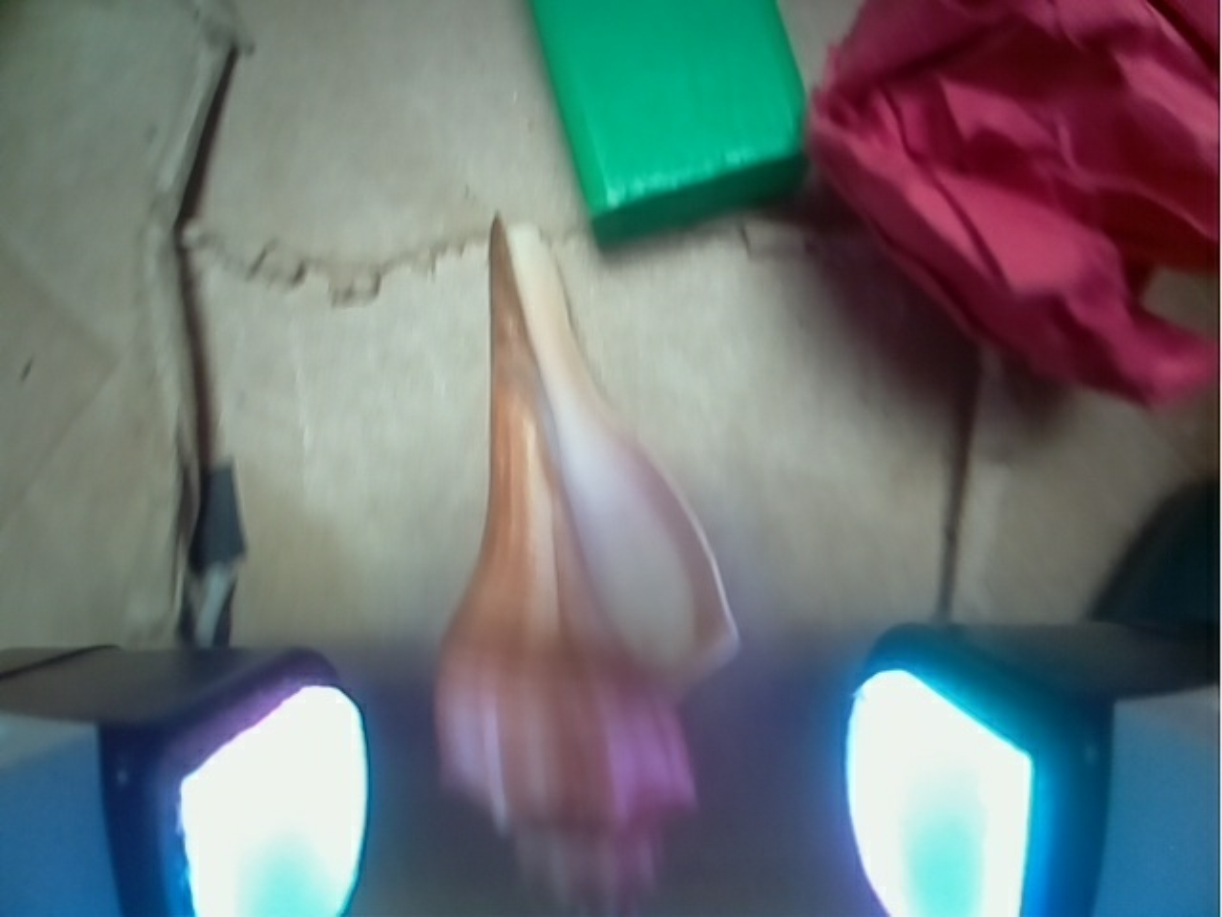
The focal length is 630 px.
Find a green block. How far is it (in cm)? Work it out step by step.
Location: (669, 94)
Opposite edges: (561, 126), (795, 62)
Size in the image = √((795 − 561)² + (126 − 62)²) = 243 px
True size ≈ 3.0 cm
Distance = focal length × true size ÷ size in the image = 630 × 3.0 ÷ 243 = 7.8 cm
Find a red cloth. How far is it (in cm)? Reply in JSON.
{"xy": [1033, 172], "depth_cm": 5.4}
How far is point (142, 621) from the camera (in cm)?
8.6
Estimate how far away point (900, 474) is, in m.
0.084
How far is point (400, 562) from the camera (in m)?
0.086
